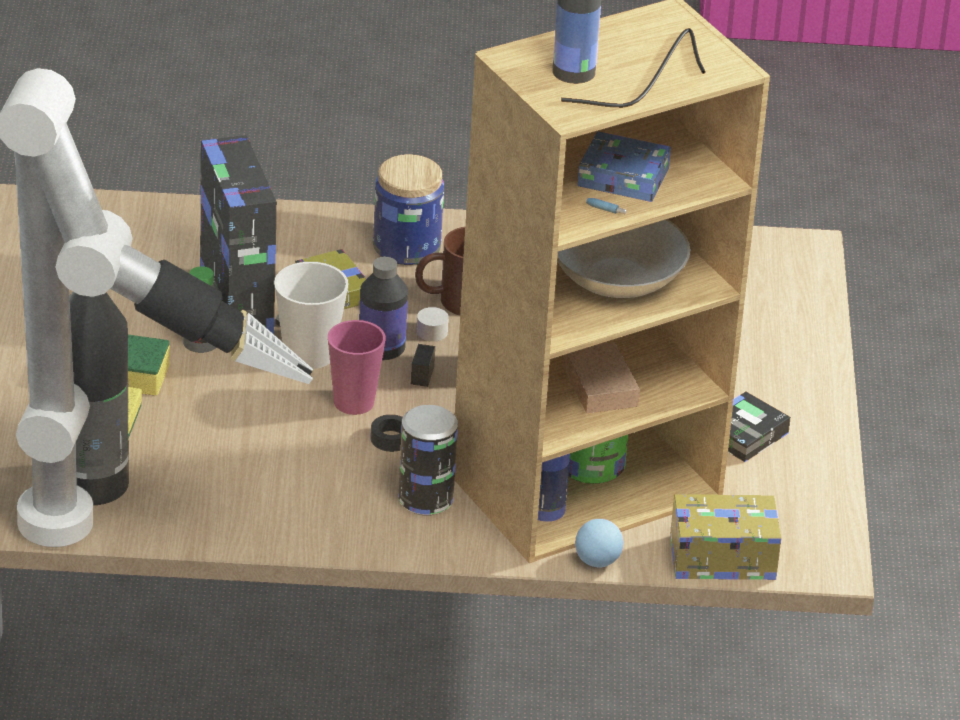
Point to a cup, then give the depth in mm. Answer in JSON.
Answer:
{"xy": [310, 308], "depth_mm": 4648}

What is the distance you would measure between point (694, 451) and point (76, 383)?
75.8 cm

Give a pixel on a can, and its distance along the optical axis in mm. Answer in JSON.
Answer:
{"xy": [427, 459], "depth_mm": 4442}

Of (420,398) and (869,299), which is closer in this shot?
(420,398)

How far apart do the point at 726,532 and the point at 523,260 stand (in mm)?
426

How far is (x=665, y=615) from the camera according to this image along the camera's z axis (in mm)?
5600

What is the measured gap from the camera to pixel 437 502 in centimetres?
448.4

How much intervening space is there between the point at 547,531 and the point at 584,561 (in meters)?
0.075

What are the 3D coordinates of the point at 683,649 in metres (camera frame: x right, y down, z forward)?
(0.299, 0.425, 5.540)

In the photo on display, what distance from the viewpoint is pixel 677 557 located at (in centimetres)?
440.8

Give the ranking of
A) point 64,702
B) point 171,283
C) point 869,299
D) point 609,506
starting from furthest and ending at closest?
point 869,299 > point 64,702 > point 609,506 > point 171,283

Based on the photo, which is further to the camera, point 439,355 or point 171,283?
point 439,355

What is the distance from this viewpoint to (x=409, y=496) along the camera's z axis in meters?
4.484

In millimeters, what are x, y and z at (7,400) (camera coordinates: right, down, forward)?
(-581, 50, 4637)

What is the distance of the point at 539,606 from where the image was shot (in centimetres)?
560.2

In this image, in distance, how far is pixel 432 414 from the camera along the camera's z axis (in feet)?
14.620

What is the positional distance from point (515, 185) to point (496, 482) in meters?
0.422

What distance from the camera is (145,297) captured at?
416.1 cm

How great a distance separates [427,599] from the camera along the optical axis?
5602 mm
